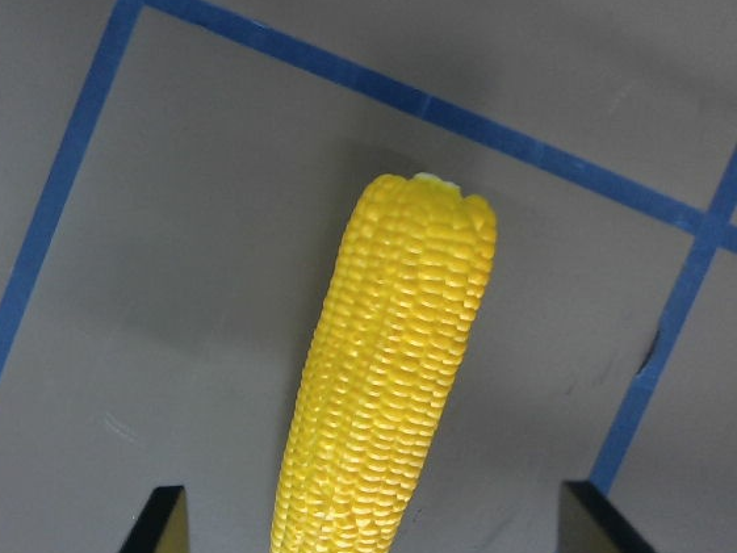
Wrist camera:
remaining gripper advance to the corn - 3.6 cm
L/R offset from the jaws to the corn - 1.4 cm right
wrist cam up-down from the gripper's centerline to the corn - 2.9 cm up
